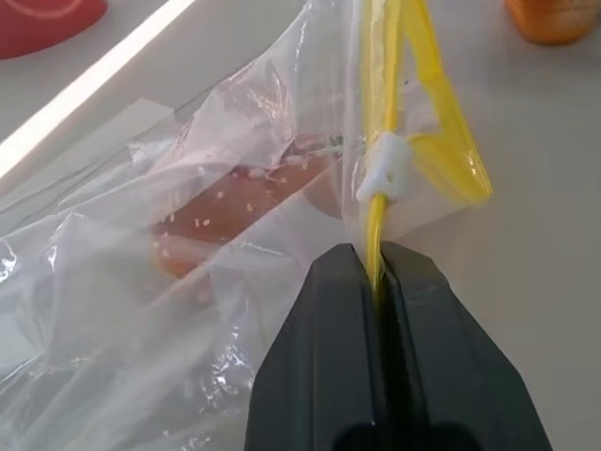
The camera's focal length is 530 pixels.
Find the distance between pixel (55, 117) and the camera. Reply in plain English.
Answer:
The distance from the camera to pixel (55, 117) is 30.7 centimeters.
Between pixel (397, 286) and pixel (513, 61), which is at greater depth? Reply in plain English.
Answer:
Of pixel (397, 286) and pixel (513, 61), the one sitting further away is pixel (513, 61).
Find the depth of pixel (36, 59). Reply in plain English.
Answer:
Measured from the camera, pixel (36, 59) is 38.3 centimeters away.
